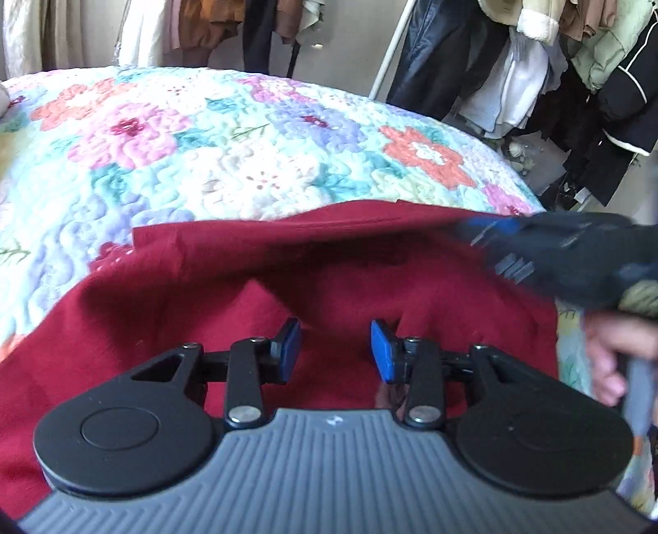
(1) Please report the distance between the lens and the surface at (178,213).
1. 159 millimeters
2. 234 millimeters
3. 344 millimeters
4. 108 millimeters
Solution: 2
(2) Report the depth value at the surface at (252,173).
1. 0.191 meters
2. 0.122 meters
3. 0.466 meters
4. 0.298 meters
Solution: 4
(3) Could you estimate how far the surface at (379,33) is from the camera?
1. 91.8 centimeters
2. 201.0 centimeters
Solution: 1
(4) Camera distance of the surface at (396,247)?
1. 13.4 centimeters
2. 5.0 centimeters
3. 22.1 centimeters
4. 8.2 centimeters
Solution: 3
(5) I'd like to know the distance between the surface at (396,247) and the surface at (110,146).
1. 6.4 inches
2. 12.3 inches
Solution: 2
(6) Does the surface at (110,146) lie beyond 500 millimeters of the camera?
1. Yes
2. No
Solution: 2
